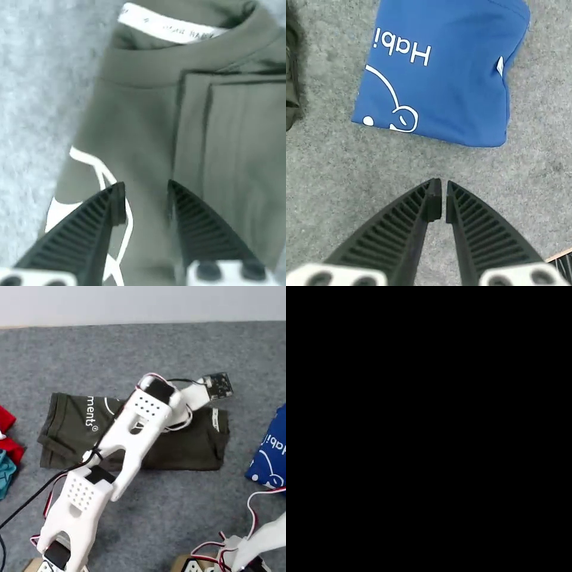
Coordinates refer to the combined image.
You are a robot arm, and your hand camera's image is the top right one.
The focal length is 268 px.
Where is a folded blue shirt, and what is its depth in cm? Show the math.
Pixel: (443, 65)
Edges: (370, 47), (507, 75)
Size in the image = sqrt((507 - 370)**2 + (75 - 47)**2) = 140 px
Physical size ~ 13.6 cm
Distance = focal length * physical size / size in the image = 268 * 13.6 / 140 = 26.0 cm
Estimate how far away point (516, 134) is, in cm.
30.9
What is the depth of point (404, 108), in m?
0.26
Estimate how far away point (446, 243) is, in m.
0.29
